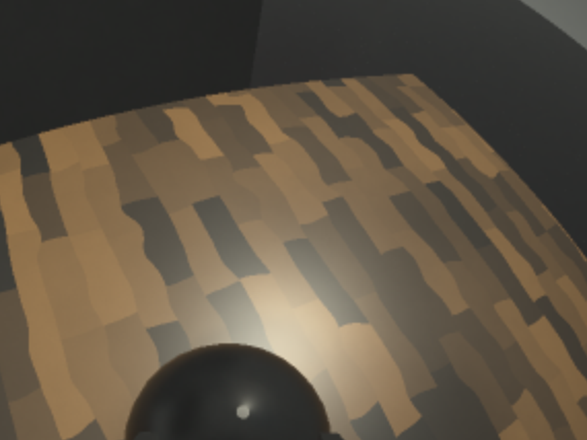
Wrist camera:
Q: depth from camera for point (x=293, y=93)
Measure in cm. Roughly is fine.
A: 35 centimetres
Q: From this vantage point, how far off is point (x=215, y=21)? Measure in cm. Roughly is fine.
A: 60 centimetres
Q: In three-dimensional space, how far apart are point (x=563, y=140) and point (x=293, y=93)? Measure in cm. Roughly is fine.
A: 229 centimetres
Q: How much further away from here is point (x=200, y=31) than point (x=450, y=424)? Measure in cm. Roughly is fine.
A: 40 centimetres
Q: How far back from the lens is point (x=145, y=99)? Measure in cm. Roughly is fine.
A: 63 centimetres
